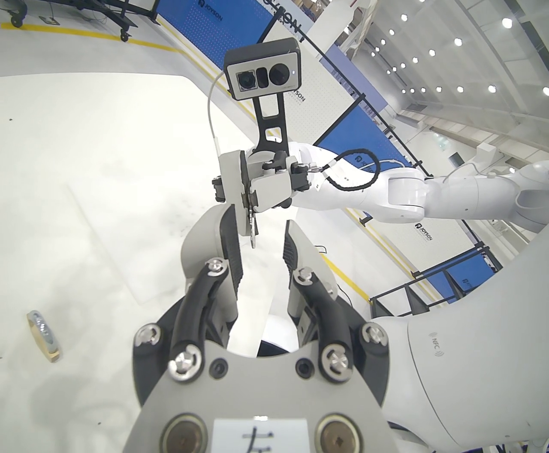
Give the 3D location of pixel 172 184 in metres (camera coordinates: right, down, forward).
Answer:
(-0.181, -0.084, 0.392)

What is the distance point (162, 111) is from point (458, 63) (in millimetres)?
6502

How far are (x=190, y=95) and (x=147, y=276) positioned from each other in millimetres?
601

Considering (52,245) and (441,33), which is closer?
(52,245)

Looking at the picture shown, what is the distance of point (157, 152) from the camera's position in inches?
16.12

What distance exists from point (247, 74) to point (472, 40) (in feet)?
19.789

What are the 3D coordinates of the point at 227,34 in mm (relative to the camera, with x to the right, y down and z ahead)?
(-523, -2587, 2610)

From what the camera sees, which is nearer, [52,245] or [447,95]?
[52,245]

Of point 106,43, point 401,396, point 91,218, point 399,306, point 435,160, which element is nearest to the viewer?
point 91,218

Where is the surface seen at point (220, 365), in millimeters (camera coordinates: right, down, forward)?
(-14, 43, 62)

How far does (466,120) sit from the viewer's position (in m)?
4.526

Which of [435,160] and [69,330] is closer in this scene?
[69,330]

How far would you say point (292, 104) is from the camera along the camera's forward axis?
9.375 ft

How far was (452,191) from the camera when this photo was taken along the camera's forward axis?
1.155 ft

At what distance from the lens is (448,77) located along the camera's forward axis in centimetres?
445.1

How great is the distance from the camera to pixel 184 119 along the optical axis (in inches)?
21.04

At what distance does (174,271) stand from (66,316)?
13.1 cm

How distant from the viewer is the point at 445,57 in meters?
4.080

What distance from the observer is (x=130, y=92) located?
44.8cm

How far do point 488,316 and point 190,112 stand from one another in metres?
0.770

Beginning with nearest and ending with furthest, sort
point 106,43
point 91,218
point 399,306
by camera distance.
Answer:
point 91,218 < point 106,43 < point 399,306

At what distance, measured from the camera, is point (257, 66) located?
0.167m

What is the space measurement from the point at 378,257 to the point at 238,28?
12.536 feet
